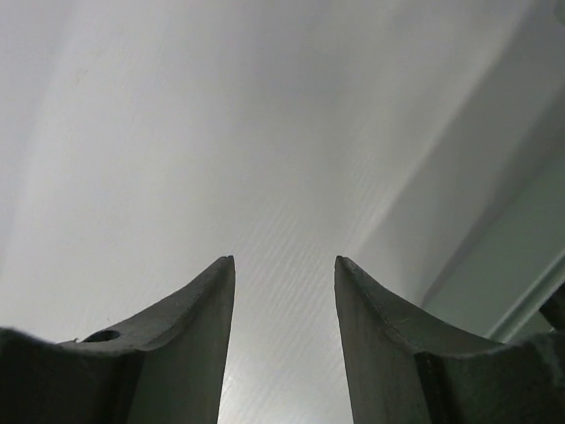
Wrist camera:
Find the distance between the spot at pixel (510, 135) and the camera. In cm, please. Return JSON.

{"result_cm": 22}

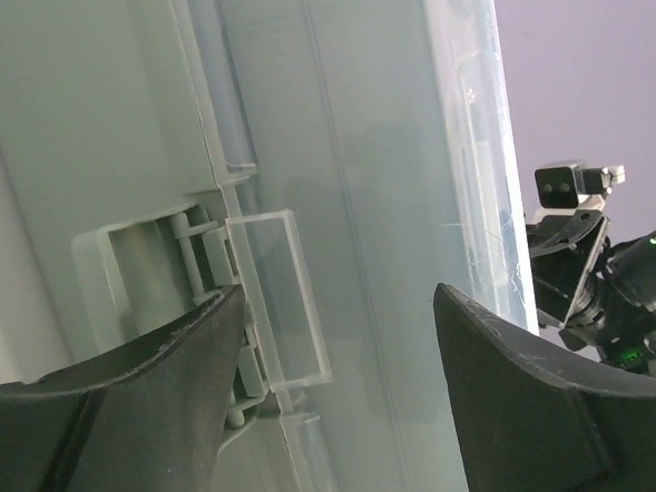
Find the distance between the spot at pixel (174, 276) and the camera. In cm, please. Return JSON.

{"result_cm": 17}

